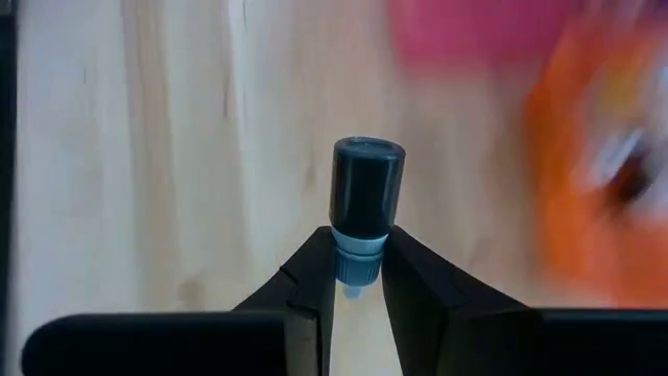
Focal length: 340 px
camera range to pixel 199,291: 0.206 m
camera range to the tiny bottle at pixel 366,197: 0.087 m
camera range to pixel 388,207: 0.090 m
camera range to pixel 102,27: 0.228 m
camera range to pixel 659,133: 0.198 m
